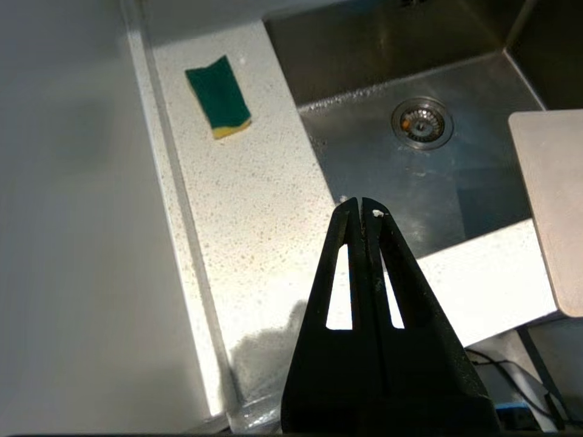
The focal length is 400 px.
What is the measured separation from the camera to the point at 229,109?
1.575 feet

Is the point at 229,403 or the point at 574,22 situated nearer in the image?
the point at 229,403

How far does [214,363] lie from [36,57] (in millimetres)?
278

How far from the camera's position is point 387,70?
738mm

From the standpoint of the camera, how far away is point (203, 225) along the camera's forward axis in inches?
17.82

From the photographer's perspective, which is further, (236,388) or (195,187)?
(195,187)

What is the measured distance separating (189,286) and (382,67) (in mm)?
550

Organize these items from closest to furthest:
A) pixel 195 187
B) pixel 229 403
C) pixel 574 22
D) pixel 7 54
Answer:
1. pixel 7 54
2. pixel 229 403
3. pixel 195 187
4. pixel 574 22

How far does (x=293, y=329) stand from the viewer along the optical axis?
0.401 meters

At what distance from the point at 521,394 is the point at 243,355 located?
2.720 feet

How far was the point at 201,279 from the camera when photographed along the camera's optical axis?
412 millimetres

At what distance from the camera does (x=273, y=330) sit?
40.3cm

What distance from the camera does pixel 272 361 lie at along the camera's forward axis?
39.2 centimetres

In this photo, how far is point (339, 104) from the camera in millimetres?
772

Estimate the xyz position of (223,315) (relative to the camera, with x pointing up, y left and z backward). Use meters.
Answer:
(-0.100, 0.069, -0.413)

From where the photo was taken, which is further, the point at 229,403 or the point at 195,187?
the point at 195,187

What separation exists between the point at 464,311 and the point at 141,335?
0.977 ft

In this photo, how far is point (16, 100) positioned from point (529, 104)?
2.627ft

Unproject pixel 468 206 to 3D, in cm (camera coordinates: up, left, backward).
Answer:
(2.0, -30.6, -66.4)

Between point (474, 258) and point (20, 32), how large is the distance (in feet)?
1.399

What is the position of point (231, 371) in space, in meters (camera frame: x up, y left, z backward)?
(-0.149, 0.058, -0.391)

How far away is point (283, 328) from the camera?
402mm

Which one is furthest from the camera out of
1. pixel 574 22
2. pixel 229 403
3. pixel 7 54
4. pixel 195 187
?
pixel 574 22
